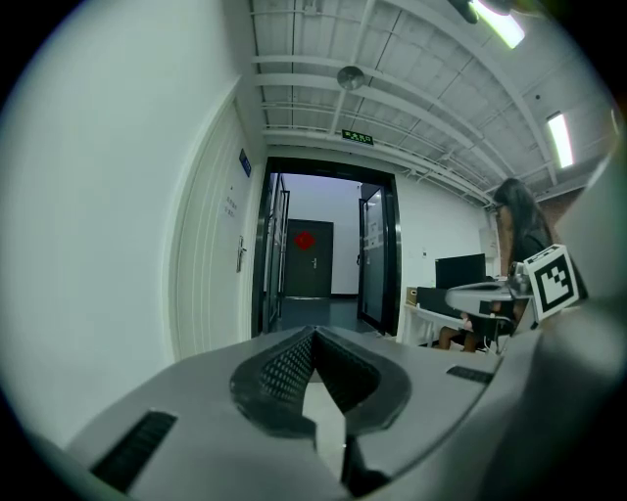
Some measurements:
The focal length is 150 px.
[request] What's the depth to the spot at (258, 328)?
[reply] 1440 millimeters, roughly.
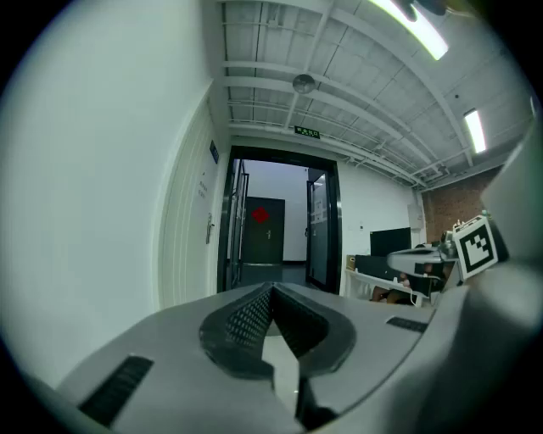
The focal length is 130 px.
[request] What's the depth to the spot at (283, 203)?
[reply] 4037 millimeters, roughly.
